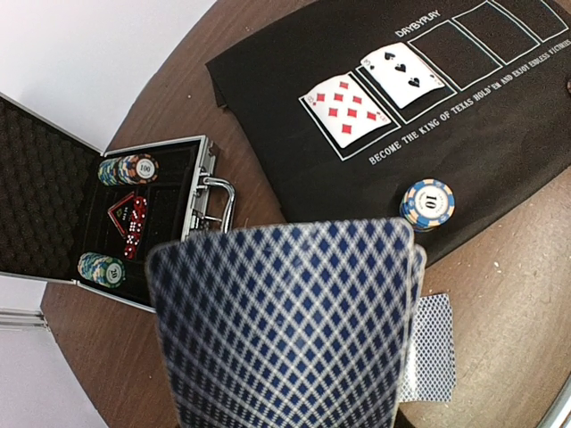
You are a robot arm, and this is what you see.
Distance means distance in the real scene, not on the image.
line length the spot at [441, 370] to the spot at [209, 81]: 0.45 metres
distance camera to the spot at [209, 81]: 0.39 metres
the spot at [116, 298] ↔ the spot at [448, 113] distance: 0.43 metres
the spot at [96, 296] or the spot at [448, 113] farther away: The spot at [96, 296]
the spot at [441, 370] camera distance: 0.21 metres
camera depth of the spot at [351, 28]: 0.33 metres
straight-line distance the spot at [96, 296] to the spot at [467, 56]: 0.59 metres
the spot at [467, 56] camera distance: 0.27 metres
